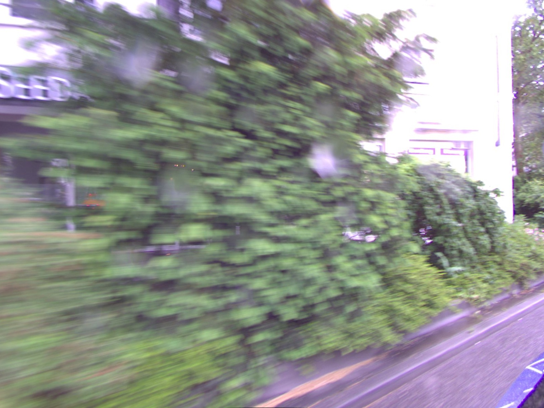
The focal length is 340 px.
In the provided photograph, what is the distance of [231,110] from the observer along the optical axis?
2520 mm

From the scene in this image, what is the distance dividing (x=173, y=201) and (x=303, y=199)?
3.31 ft

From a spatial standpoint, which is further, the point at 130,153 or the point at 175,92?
the point at 175,92

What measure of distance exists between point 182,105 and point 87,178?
0.75 m

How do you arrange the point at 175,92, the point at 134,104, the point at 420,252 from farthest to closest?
the point at 420,252 > the point at 175,92 > the point at 134,104

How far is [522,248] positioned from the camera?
6.05 m

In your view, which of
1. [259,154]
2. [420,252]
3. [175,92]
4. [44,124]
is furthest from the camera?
[420,252]

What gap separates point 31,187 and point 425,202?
4683mm

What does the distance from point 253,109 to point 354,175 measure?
3.71ft

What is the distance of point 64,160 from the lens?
86.6 inches

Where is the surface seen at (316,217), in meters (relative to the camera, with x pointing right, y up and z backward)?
(0.34, -0.10, -2.63)

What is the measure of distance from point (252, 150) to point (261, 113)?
27cm

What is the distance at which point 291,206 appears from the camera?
262 centimetres

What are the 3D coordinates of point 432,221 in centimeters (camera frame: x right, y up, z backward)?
(228, -24, -482)

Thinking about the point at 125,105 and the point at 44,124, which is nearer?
the point at 44,124

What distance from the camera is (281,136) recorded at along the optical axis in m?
2.58

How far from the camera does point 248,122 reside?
264 cm

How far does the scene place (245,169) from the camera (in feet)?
8.15

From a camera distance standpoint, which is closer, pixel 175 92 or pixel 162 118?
pixel 162 118

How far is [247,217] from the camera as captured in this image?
2238 mm

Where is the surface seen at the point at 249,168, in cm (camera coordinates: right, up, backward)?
(-17, 26, -252)

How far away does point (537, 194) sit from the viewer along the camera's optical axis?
42.1 ft

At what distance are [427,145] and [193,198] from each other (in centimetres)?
1061
